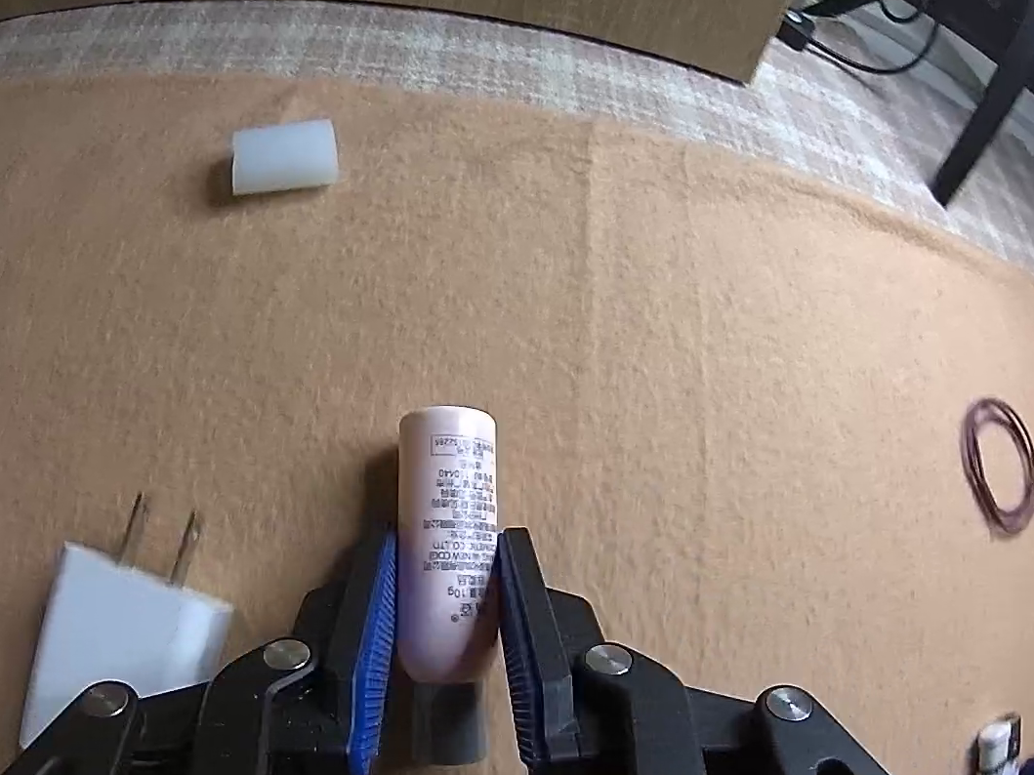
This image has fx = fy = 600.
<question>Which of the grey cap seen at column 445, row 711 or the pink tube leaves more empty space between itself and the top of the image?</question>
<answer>the grey cap</answer>
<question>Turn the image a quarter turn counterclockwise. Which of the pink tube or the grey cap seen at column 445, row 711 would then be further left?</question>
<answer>the pink tube</answer>
